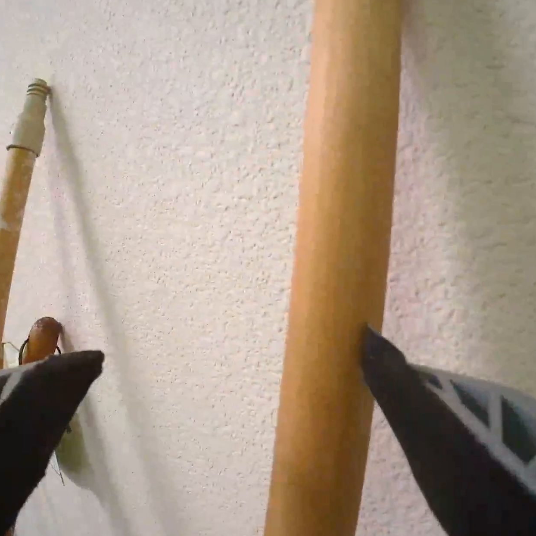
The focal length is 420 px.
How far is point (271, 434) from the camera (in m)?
0.242
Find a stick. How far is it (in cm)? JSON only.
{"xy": [345, 208], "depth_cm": 12.6}
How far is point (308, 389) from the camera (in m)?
0.127
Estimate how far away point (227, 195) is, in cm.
23.9
